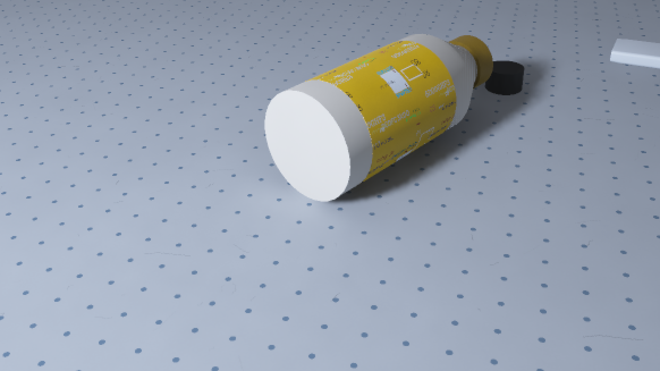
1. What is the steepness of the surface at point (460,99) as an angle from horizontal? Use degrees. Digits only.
87
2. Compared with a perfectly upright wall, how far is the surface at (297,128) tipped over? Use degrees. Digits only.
0
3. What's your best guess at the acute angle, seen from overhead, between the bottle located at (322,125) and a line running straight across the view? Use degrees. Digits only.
47
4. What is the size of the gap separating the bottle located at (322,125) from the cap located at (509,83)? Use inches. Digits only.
0.9
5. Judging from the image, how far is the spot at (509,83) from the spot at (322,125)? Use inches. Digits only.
6.4
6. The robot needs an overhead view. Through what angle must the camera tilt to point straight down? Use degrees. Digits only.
58
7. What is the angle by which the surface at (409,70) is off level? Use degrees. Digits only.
33
